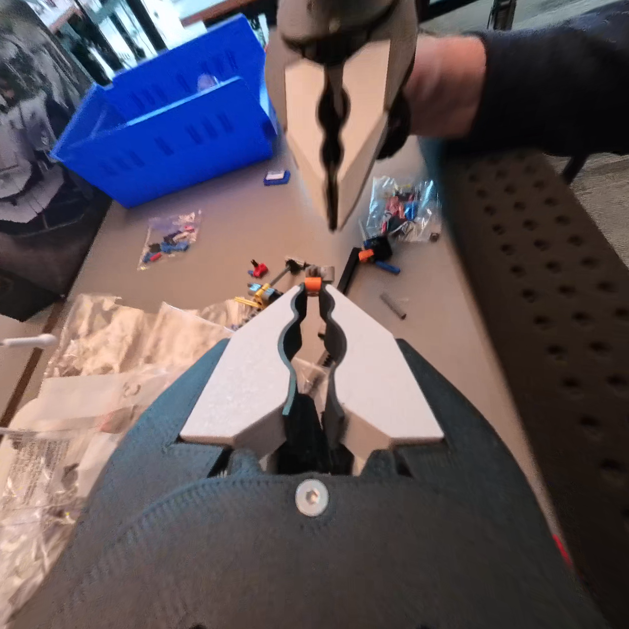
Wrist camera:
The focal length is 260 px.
Input: In terms of distance to the camera, which is greater: the blue bin seen at x=163, y=136 or the point at x=197, y=82? Reply in plain English.
Output: The point at x=197, y=82, by depth.
Input: Please report the distance between the lens and the grey axle seen at x=393, y=306. A rough figure will do. Reply in plain English.
Output: It's roughly 24 cm from the lens.
Input: How much more remote from the camera is the grey table seen at x=238, y=221 than the point at x=466, y=522? A rough figure will do. Reply in plain English.
Output: The grey table seen at x=238, y=221 is 30 cm farther back.
Input: How far is the point at x=212, y=329 from me, looking through this camera? A rough figure will do. Reply in plain English.
Output: Its depth is about 23 cm.
Input: How far back from the lens is the point at x=80, y=374? A rough figure will do. Reply in plain English.
Output: 28 cm from the camera.
Input: Estimate how far from the lens the point at x=193, y=187 is. A rough figure will do. Reply in plain English.
Output: About 42 cm.
Input: distance from camera to the point at x=230, y=300? A rough figure will do. Reply in plain English.
Output: I'd estimate 29 cm.
Input: how far away is the point at x=412, y=169 from the camera in this shot
A rough figure will do. Reply in plain English.
Output: It's roughly 31 cm from the lens.
